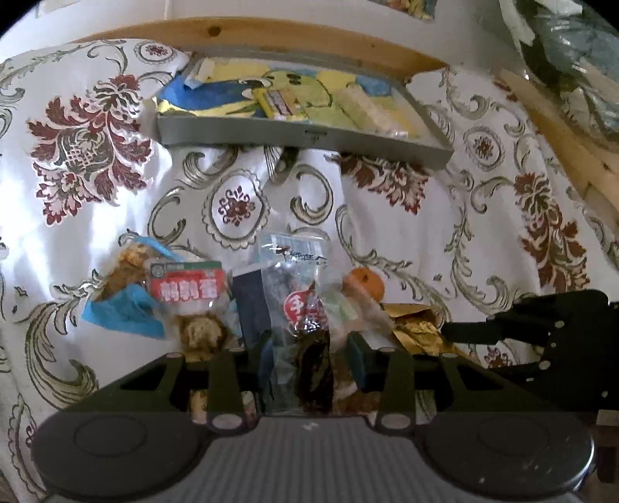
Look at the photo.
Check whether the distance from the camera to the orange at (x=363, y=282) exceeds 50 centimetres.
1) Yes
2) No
2
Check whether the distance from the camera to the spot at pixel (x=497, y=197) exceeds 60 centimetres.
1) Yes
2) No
2
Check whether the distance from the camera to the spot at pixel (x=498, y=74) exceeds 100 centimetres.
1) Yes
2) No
2
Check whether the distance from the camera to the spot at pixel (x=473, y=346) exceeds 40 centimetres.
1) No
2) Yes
1
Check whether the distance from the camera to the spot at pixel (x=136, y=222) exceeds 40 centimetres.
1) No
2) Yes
1
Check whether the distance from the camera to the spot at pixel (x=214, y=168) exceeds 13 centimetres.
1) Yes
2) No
1
